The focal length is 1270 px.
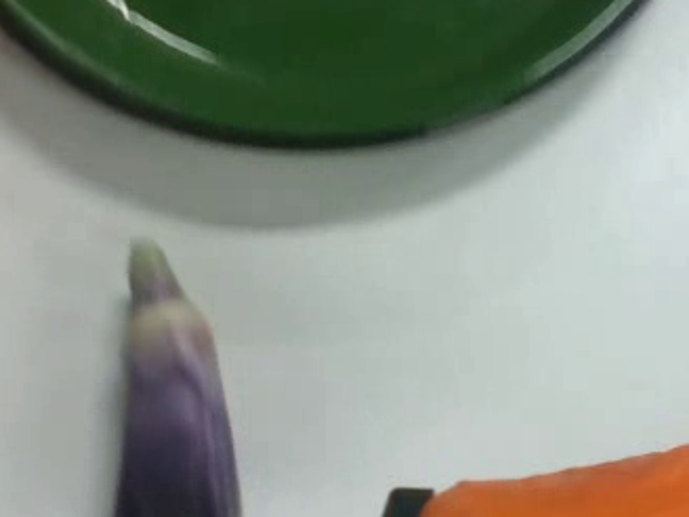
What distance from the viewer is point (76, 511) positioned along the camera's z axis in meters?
0.33

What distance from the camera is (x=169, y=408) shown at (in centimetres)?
30.7

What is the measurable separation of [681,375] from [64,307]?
0.548 ft

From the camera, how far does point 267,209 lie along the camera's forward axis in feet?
1.15

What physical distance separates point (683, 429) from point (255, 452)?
11.3 cm

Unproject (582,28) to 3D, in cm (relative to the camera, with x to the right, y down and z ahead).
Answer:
(6.4, -6.2, 34.5)

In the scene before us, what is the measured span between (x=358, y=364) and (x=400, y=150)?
0.06m

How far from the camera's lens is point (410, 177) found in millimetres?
353

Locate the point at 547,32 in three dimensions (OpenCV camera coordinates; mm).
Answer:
(55, -62, 351)

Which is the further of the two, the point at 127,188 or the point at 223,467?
the point at 127,188

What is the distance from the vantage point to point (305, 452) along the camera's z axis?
334 millimetres

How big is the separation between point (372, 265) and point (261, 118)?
1.95 inches

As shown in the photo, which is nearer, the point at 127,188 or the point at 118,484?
the point at 118,484

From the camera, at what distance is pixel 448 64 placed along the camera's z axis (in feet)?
1.16

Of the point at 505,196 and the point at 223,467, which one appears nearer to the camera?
the point at 223,467

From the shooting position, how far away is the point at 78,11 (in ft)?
1.14

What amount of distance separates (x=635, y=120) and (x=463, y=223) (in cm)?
5.6

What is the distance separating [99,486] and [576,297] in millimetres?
137

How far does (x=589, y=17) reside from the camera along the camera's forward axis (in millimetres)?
346

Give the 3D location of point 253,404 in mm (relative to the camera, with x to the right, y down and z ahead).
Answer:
(-24, 39, 338)

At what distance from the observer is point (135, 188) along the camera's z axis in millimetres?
354
